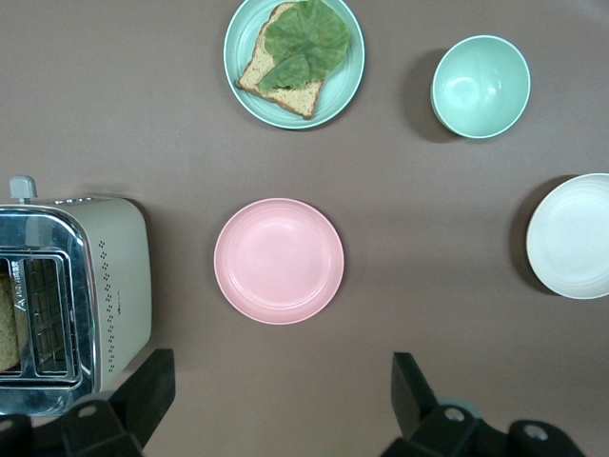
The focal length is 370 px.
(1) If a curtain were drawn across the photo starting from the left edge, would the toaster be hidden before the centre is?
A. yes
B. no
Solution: A
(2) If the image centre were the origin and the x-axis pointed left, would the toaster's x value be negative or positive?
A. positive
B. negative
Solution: A
